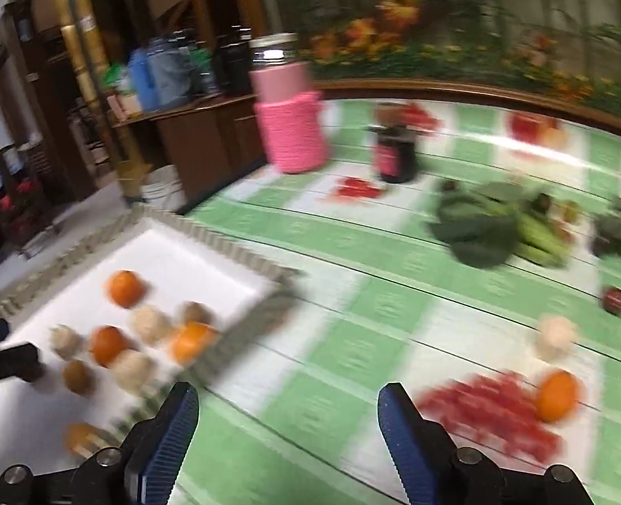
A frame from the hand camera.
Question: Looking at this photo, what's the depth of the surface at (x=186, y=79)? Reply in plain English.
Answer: 134.4 cm, roughly.

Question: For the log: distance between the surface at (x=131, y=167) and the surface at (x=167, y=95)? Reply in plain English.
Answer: roughly 78.1 cm

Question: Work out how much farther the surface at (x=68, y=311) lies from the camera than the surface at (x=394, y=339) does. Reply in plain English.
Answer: That's about 5.9 cm.

